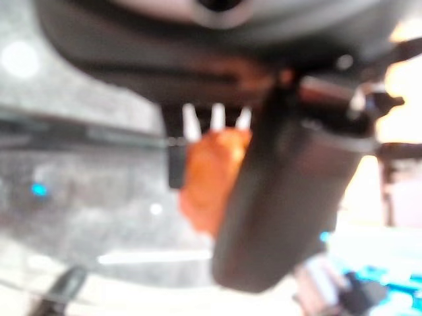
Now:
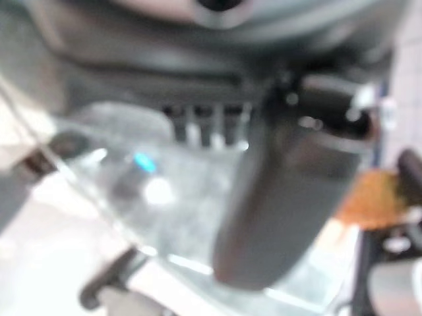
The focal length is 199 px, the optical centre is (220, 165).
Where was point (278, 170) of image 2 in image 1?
on the gripper
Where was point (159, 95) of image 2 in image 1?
on the gripper
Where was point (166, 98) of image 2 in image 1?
on the gripper
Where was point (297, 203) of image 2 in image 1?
on the gripper
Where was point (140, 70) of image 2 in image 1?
on the gripper
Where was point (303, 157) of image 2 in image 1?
on the gripper
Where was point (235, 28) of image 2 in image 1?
on the gripper
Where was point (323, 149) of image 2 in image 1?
on the gripper
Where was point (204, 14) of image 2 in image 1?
on the gripper
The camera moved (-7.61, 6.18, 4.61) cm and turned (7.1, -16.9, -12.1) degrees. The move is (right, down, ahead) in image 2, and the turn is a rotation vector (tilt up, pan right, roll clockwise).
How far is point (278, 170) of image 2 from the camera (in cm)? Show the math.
Match in image 1: it moves with the camera, so can't triangulate
Estimated depth ≈ 4.6 cm
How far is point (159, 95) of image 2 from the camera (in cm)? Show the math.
Match in image 1: it moves with the camera, so can't triangulate
Estimated depth ≈ 6.6 cm
